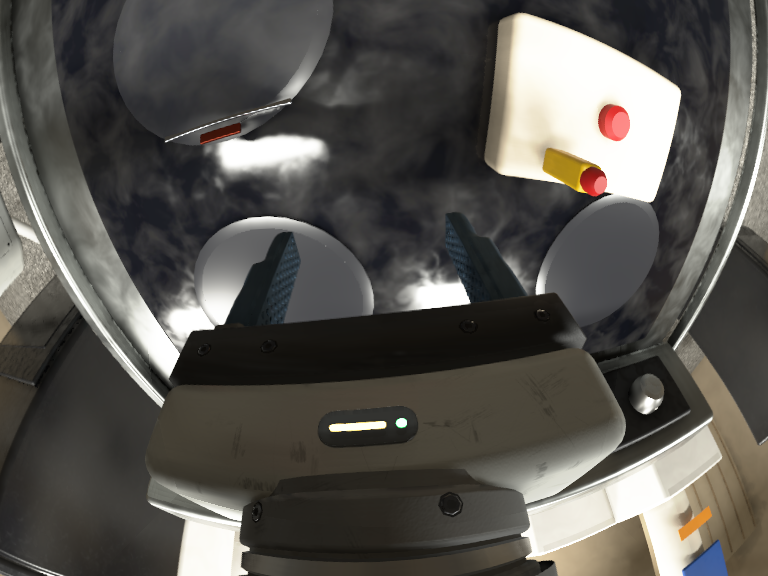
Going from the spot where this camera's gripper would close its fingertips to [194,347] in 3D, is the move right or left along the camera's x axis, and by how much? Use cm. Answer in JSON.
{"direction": "left", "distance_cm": 4.7}

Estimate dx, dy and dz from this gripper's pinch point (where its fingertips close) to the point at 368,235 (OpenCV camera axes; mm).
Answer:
(-5, -16, 86)

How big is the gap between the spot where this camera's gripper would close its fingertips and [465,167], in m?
0.109

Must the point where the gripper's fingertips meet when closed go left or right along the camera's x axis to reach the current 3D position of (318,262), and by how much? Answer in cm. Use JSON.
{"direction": "left", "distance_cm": 4.9}

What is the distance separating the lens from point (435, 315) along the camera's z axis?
77mm

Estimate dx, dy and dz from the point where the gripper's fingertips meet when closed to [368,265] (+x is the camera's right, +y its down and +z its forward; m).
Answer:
(-0.006, 0.008, 0.104)

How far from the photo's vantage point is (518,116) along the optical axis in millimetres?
162

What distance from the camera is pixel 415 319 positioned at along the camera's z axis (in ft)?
0.250

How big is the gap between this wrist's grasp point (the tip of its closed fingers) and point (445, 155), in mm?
100

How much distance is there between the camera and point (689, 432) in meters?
0.268

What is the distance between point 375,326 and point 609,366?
51.9 centimetres

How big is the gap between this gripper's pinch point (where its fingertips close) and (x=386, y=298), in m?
0.134

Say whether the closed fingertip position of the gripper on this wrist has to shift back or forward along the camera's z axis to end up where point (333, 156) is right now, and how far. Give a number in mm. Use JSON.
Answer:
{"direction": "forward", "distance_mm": 43}

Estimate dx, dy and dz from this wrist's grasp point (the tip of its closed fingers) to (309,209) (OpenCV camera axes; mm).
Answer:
(-51, -34, 68)

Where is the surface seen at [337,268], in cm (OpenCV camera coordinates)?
(-4.0, -1.7, 26.1)

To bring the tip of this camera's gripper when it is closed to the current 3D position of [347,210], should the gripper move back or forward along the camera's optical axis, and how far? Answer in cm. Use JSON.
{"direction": "forward", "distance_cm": 7.1}

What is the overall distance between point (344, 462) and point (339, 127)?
0.205 metres

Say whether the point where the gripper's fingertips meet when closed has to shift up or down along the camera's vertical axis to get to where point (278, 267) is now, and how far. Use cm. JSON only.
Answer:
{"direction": "down", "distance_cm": 1.8}

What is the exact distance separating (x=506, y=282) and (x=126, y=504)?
142.3cm

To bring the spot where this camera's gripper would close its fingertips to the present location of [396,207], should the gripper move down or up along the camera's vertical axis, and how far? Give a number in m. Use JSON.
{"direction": "up", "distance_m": 0.036}
